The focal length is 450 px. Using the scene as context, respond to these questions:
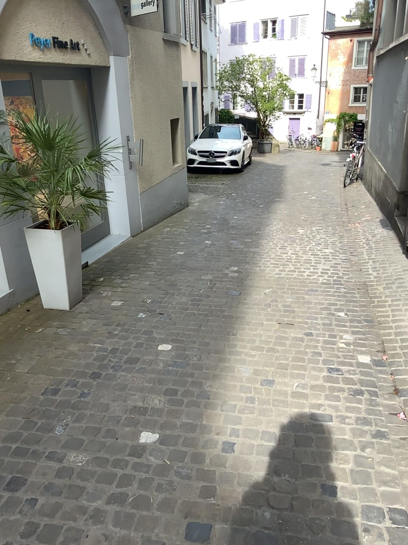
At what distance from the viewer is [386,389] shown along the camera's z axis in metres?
2.66

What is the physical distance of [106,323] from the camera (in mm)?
3521

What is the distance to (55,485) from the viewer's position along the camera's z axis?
1983 millimetres

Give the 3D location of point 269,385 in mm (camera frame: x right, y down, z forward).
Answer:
(399, 710, 2715)

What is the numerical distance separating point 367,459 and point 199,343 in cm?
141

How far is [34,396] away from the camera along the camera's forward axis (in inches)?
103

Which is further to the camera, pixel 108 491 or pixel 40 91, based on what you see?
pixel 40 91

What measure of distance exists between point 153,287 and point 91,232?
121 centimetres

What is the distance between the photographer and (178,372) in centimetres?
286

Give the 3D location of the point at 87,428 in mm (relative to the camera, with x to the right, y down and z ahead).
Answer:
(-601, 835, 2352)

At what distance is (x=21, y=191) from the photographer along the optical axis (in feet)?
11.0

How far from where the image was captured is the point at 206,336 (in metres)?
3.32

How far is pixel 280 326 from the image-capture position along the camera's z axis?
3.47 m

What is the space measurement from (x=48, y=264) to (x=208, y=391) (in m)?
1.78

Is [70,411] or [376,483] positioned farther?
[70,411]

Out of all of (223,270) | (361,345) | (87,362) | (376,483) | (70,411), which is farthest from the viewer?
(223,270)

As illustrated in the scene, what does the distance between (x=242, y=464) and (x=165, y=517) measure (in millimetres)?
442

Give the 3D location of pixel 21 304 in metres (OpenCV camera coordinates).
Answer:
(-1.53, 0.32, 3.82)

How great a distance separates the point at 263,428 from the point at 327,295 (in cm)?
194

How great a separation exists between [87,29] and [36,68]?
2.50ft

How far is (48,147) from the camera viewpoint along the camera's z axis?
10.8 feet

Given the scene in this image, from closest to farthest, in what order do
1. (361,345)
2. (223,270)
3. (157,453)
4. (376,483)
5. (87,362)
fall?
(376,483) → (157,453) → (87,362) → (361,345) → (223,270)

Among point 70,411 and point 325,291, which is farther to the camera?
point 325,291
